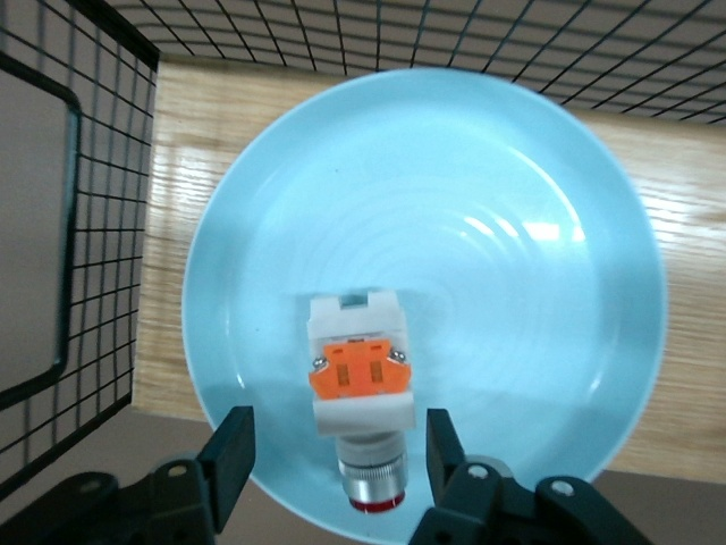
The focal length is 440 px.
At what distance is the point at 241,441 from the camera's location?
142 mm

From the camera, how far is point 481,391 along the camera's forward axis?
18.6 cm

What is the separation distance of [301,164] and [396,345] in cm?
7.9

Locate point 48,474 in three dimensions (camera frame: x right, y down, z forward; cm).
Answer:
(-26.7, 16.5, 36.6)

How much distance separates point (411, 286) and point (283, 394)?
70 mm

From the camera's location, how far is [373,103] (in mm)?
162

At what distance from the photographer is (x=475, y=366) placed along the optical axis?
0.609 feet

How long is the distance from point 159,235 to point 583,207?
177 millimetres

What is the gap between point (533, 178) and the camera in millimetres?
176

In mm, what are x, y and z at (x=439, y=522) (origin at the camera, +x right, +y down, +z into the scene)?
(15, 49, 87)

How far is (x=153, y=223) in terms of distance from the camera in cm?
18.7

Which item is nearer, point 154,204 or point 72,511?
point 72,511

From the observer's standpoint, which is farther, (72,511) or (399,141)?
(399,141)

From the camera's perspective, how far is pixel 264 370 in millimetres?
184

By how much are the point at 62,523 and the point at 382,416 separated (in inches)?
3.93

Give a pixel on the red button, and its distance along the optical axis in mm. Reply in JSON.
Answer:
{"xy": [357, 392], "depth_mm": 162}

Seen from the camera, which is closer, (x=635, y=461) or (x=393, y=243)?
(x=393, y=243)

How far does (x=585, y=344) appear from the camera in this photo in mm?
186
